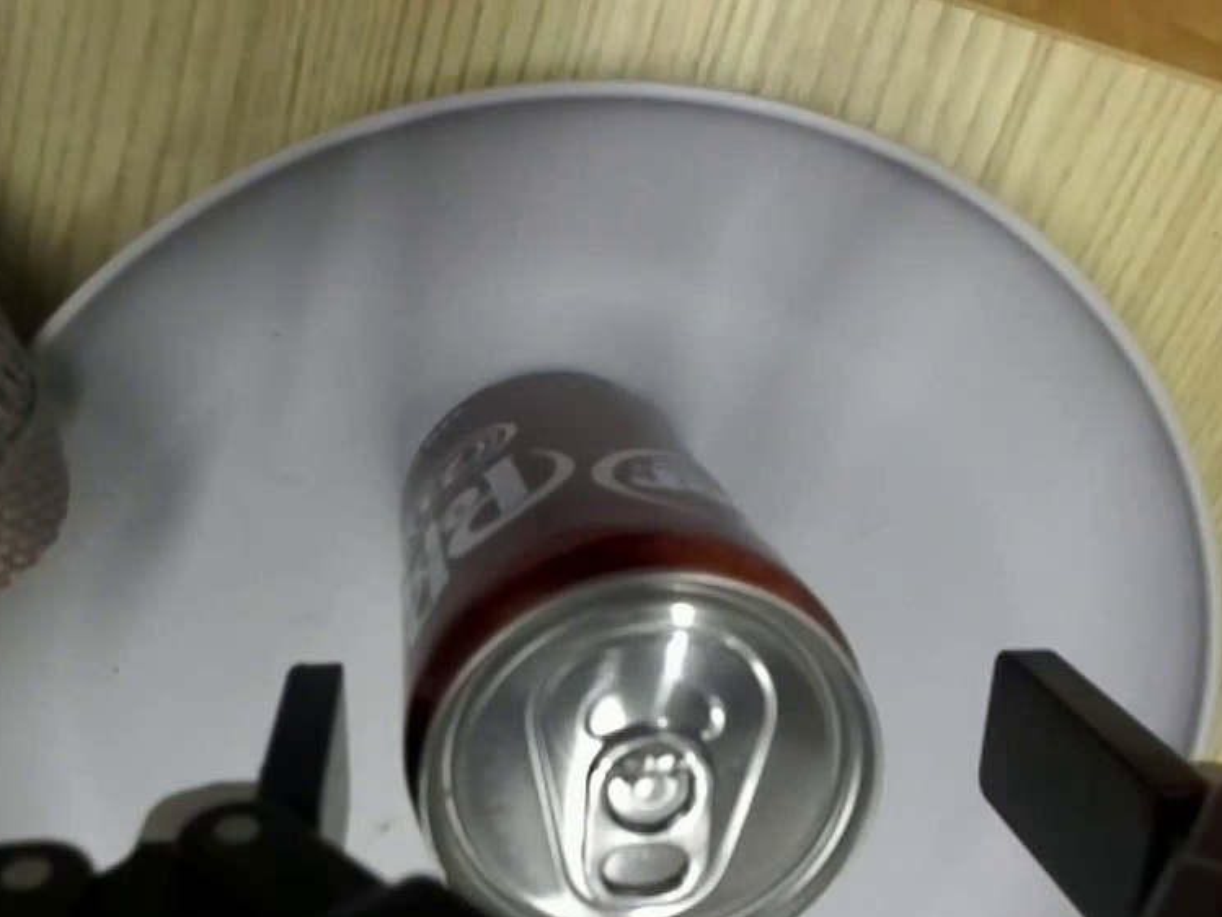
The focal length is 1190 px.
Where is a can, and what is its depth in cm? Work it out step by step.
Position in the image: (638, 720)
Endpoints: (423, 829), (764, 545)
Span in the image = √((764 − 423)² + (829 − 545)²) = 444 px
Physical span ≈ 5.2 cm
Depth = focal length × physical span / span in the image = 1190 × 5.2 / 444 = 13.9 cm
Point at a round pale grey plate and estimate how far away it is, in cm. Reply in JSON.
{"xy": [689, 243], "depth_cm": 21.4}
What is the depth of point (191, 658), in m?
0.245
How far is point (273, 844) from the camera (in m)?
0.110
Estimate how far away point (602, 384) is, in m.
0.218
